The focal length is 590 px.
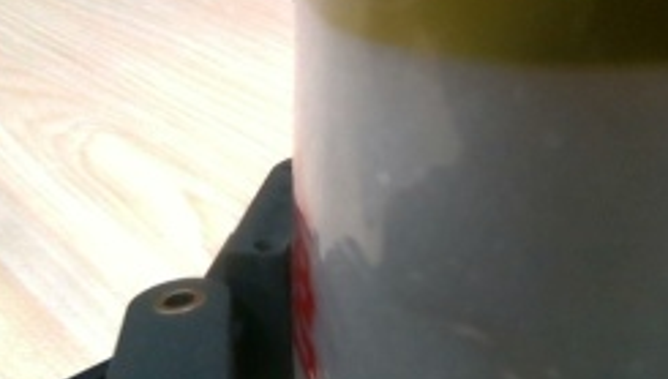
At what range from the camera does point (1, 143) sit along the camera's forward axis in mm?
289

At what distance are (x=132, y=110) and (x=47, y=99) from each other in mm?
45

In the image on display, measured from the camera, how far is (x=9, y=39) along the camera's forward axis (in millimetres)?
391

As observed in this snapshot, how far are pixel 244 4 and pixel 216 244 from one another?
1.009 ft

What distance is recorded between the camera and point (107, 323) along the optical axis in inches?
7.95

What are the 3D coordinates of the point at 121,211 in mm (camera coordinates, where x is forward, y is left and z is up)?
(252, 84, -8)

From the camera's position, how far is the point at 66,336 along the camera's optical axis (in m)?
0.20

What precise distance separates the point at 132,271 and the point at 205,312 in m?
0.16

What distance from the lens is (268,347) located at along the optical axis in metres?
0.08

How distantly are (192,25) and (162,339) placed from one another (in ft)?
1.33

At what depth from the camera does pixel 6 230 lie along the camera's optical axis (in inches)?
9.38

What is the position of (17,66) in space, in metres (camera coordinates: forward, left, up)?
(0.358, 0.179, 0.071)

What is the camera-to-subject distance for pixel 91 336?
0.646 ft

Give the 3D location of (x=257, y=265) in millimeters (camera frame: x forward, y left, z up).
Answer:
(77, 9, -10)

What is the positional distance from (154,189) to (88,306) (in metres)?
0.07

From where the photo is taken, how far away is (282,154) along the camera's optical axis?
0.30 meters

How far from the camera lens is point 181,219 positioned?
0.25 metres
